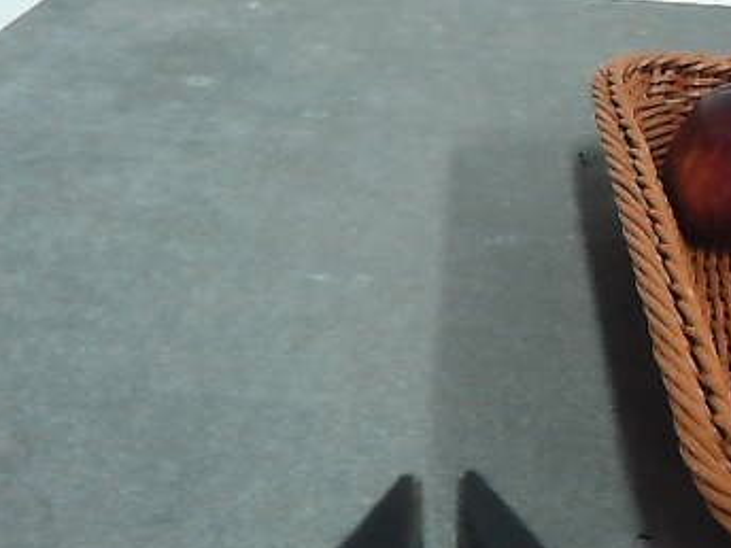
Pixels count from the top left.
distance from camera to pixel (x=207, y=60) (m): 0.57
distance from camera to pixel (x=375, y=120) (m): 0.51
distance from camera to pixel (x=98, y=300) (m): 0.36
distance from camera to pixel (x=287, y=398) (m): 0.32
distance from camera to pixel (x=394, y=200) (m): 0.43
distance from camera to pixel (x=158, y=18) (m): 0.63
